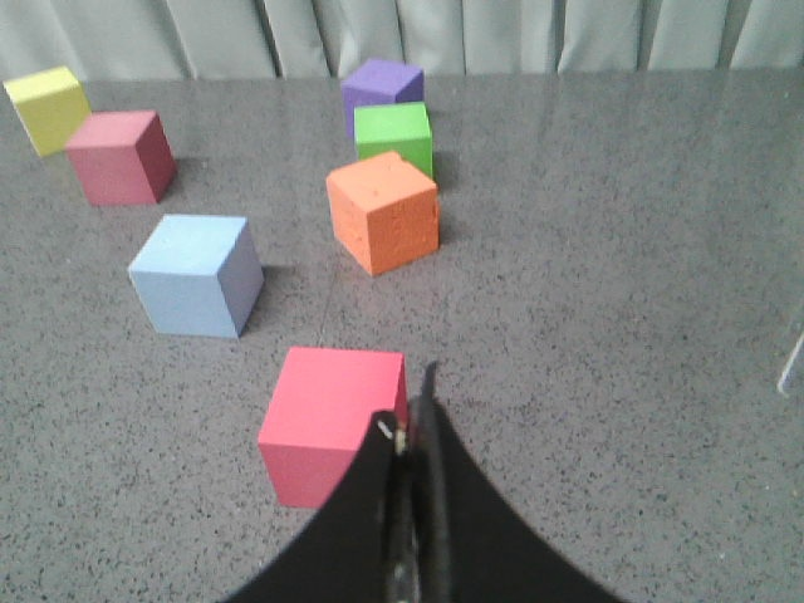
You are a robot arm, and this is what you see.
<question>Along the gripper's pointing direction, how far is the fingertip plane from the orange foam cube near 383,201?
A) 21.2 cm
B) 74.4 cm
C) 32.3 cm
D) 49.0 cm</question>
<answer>C)</answer>
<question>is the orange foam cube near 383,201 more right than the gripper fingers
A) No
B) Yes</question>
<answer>A)</answer>
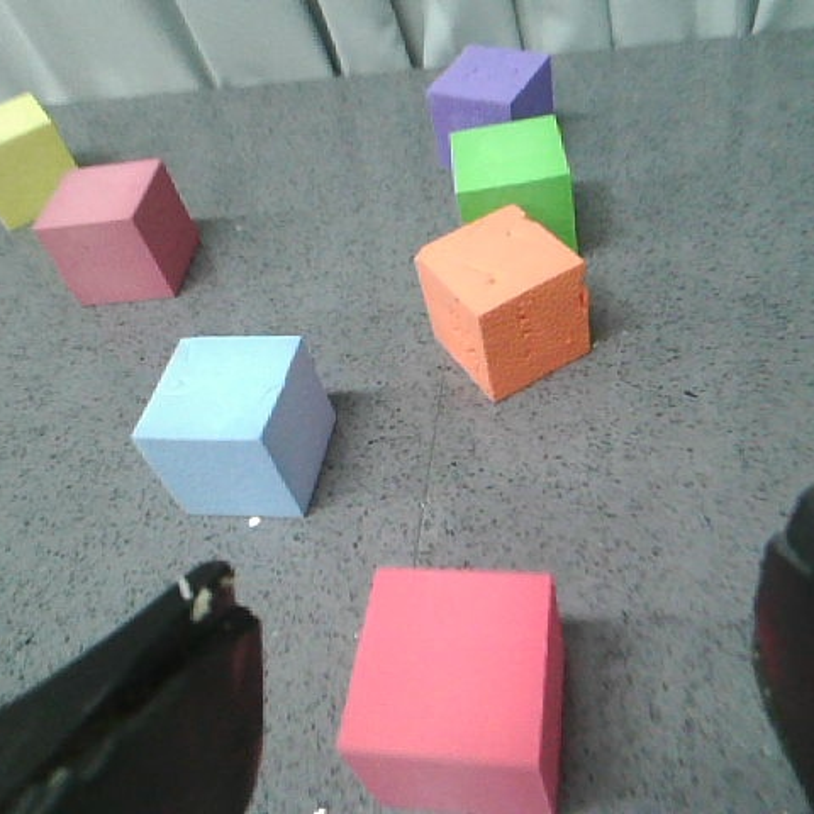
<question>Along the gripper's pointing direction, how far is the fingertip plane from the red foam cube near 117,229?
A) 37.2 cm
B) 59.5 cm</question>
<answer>A)</answer>
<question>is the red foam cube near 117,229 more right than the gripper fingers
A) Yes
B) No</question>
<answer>B)</answer>
